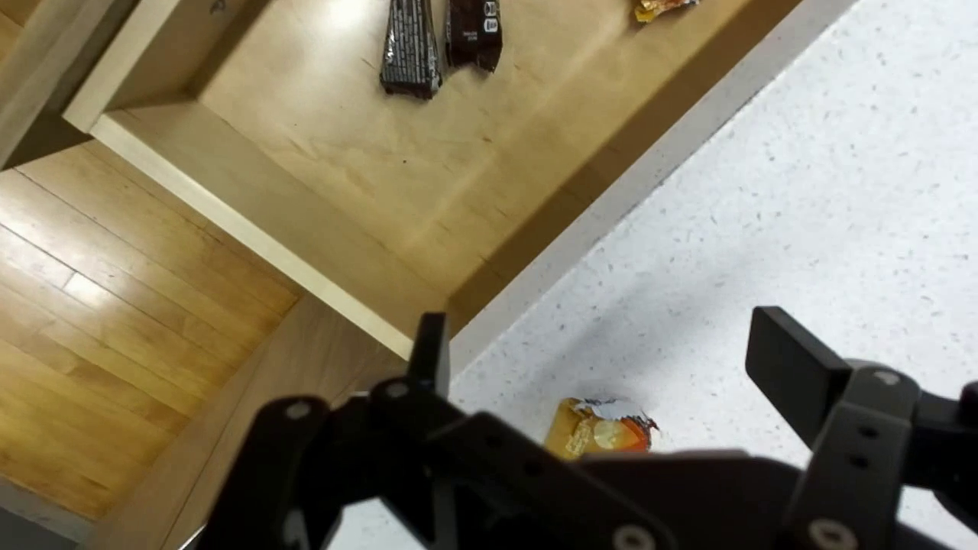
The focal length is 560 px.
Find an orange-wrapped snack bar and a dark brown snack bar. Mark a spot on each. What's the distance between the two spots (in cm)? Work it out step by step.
Orange-wrapped snack bar: pixel (599, 425), depth ~ 24.7 cm
Dark brown snack bar: pixel (474, 27), depth ~ 31.4 cm
Gap across the image ~ 21.3 cm
Depth gap = 31.4 - 24.7 = 6.7 cm
Distance = sqrt(gap across the image**2 + depth gap**2) = sqrt(21.3**2 + 6.7**2) = 22.3 cm
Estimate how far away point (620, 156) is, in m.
0.375
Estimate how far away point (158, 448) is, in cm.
129.7
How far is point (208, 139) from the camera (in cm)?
31.5
